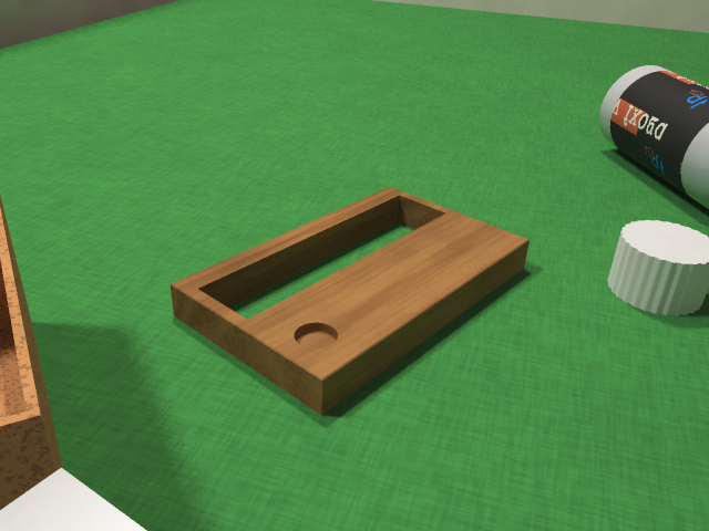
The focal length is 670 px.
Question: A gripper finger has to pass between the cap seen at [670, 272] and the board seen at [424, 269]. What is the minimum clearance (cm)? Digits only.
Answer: 4.0

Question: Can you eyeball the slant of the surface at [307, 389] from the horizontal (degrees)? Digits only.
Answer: 90

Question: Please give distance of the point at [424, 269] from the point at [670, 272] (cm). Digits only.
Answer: 10.6

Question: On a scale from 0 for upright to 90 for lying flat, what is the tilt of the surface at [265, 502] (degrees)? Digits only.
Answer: 90

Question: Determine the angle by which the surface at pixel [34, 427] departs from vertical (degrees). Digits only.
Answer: 0

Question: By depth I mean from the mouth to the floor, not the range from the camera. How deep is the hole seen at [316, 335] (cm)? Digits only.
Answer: 0.4

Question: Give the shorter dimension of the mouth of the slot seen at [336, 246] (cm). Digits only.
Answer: 3.1

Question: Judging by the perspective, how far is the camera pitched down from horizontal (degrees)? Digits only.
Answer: 30

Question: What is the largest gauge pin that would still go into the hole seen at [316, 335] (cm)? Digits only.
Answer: 1.6

